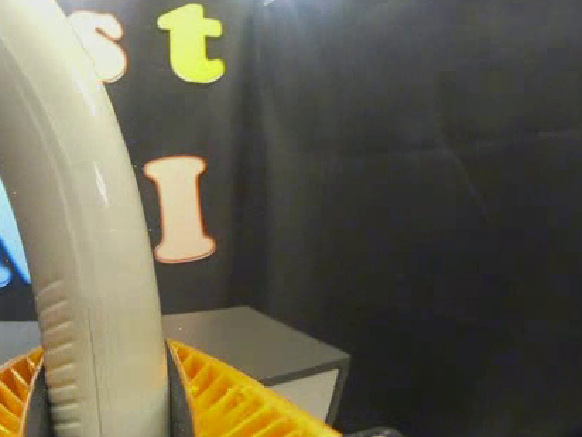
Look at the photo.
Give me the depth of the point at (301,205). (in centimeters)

Roughly 121.7 cm

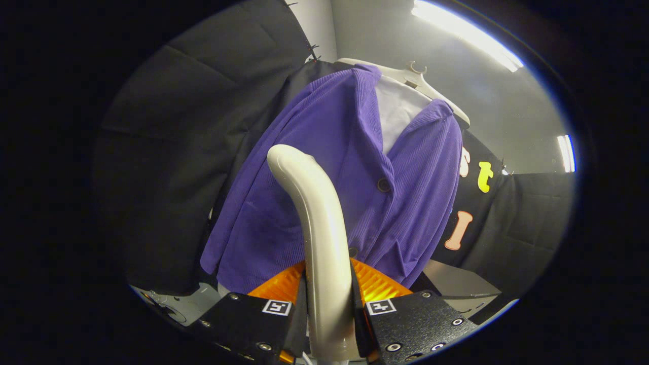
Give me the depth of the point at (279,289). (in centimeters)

Roughly 8.5 cm

